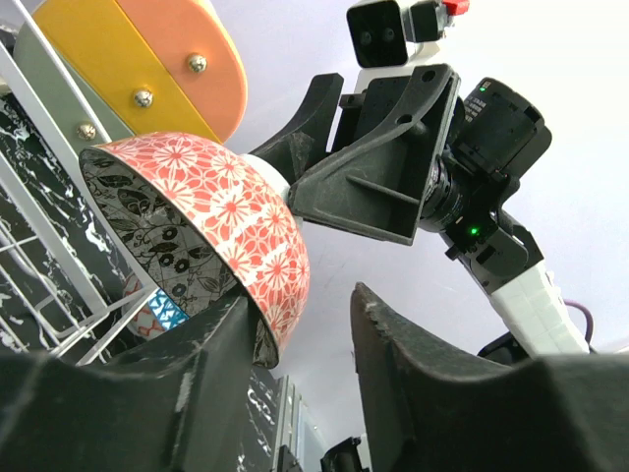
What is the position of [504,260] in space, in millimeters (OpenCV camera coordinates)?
(162, 18, 316)

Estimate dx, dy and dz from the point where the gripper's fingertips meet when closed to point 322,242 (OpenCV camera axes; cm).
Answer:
(3.2, -1.1, 61.7)

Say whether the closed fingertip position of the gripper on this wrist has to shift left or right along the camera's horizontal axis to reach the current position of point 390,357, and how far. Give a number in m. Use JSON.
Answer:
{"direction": "right", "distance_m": 0.018}

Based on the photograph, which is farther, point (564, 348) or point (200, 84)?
point (200, 84)

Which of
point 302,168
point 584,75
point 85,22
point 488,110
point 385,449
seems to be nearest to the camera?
point 385,449

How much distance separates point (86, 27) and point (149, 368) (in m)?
0.44

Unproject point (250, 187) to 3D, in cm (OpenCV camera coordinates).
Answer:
(-2.0, -1.8, 13.4)

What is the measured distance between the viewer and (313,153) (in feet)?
0.83

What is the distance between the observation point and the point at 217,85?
0.46m

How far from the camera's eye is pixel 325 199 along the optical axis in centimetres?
17.8

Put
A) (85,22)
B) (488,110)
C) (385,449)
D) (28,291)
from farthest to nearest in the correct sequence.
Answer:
(85,22)
(28,291)
(488,110)
(385,449)

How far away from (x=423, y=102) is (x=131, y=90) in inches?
14.19

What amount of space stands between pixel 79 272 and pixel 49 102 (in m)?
0.22

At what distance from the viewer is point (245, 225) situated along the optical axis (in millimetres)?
125

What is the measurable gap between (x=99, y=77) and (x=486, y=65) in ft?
1.94

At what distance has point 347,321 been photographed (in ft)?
2.65

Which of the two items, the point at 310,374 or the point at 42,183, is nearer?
the point at 42,183

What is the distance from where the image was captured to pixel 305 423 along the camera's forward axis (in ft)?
2.63

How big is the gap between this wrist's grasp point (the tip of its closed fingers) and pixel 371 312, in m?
0.05

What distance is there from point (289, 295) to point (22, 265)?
12.75 inches

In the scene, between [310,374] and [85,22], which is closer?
[85,22]

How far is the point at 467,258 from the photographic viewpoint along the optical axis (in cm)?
32.0

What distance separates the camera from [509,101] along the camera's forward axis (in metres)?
0.27

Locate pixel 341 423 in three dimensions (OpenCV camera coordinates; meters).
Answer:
(0.077, 0.418, 0.869)

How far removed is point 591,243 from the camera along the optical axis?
28.26 inches

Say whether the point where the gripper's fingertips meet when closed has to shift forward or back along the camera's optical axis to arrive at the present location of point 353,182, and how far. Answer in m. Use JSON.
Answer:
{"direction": "forward", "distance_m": 0.040}

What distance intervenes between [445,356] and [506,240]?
26.6 cm
